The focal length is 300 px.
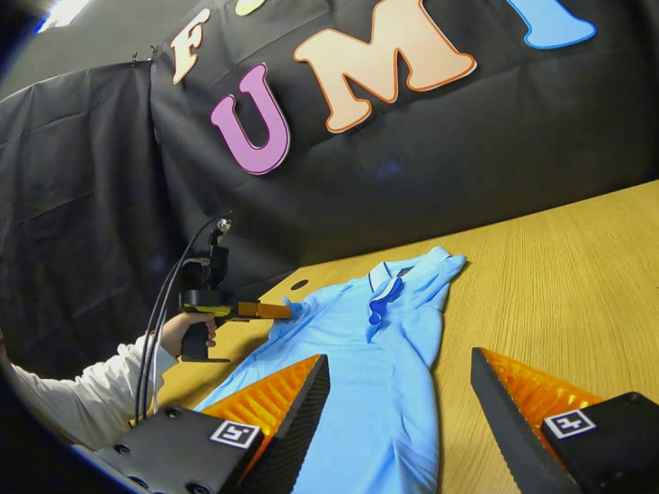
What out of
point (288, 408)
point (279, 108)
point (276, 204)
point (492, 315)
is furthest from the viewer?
point (276, 204)

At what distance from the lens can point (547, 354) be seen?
0.623ft

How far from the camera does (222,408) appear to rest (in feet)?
0.308

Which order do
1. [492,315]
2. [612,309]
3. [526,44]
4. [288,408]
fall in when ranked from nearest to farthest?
1. [288,408]
2. [612,309]
3. [492,315]
4. [526,44]

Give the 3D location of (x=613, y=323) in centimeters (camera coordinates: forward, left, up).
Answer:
(16.2, -25.5, -9.0)

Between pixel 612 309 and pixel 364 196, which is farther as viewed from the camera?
pixel 364 196

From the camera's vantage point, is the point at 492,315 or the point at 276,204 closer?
the point at 492,315

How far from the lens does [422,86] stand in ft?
1.610

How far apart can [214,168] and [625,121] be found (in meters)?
1.155

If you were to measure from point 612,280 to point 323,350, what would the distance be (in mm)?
395

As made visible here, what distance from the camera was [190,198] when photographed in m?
1.027

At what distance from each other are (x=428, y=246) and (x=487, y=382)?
0.570 m

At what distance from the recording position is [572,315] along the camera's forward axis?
0.688 ft

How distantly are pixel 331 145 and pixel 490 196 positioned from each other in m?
0.397

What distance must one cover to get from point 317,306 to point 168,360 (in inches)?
12.93

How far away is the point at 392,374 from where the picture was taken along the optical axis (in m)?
0.274

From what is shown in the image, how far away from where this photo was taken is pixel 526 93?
39.5 centimetres

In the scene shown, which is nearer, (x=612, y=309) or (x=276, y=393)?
(x=276, y=393)

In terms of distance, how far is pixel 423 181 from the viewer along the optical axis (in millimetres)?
602

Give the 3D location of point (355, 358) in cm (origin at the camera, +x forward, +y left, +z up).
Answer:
(34.1, -2.7, -16.0)

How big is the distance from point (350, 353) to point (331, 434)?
0.138m

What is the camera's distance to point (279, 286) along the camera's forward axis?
2.835 ft

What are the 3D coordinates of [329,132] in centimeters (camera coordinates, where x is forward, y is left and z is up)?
(64.5, 1.1, 30.6)
